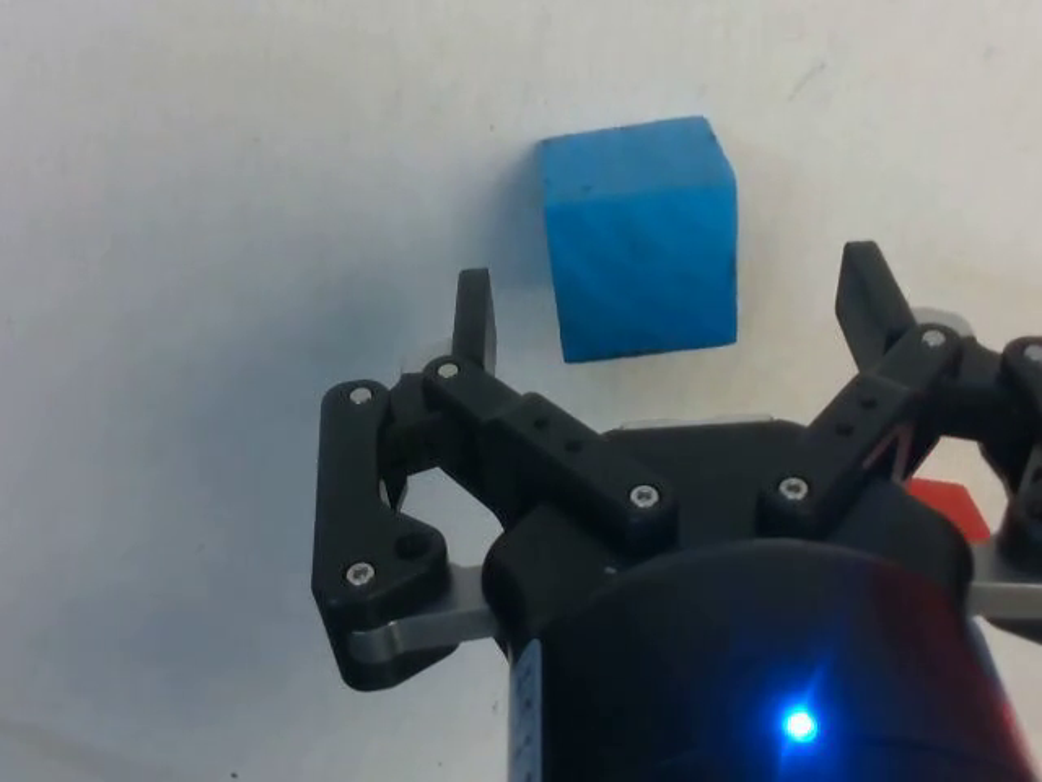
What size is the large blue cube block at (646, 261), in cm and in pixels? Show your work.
Physical size ≈ 6.8 cm
Edge pixels: (631, 126), (657, 351)
Size in pixels = √((657 - 631)² + (351 - 126)²) = 226 px
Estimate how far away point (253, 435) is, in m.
0.361
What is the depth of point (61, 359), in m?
0.342
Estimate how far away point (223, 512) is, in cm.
38.2
